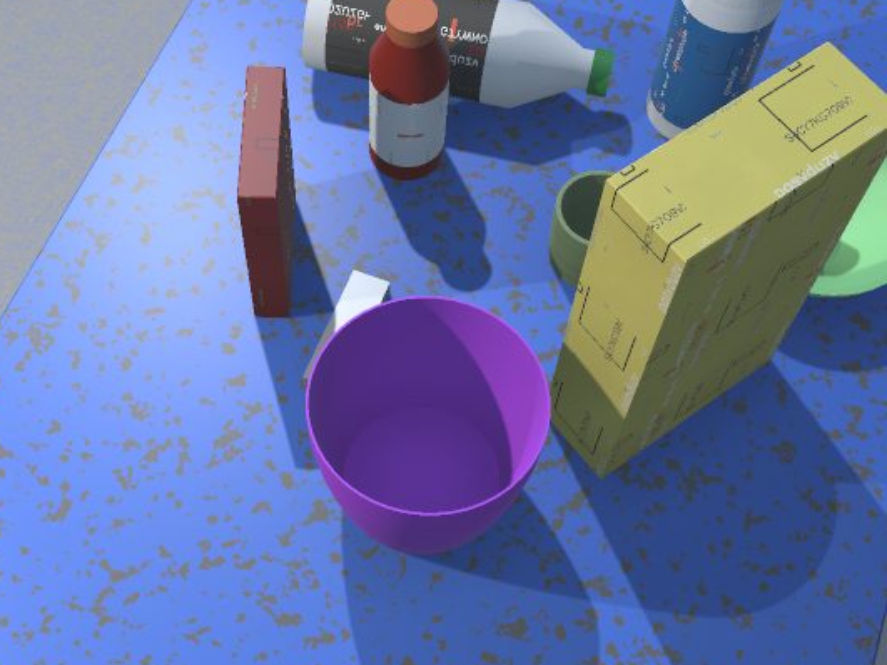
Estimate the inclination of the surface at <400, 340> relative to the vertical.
approx. 7 deg
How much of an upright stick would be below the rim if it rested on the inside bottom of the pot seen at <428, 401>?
approx. 3.9 in
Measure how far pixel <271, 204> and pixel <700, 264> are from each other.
approx. 9.7 in
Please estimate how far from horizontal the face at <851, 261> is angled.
approx. 35 deg
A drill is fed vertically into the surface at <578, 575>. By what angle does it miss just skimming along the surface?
approx. 90 deg
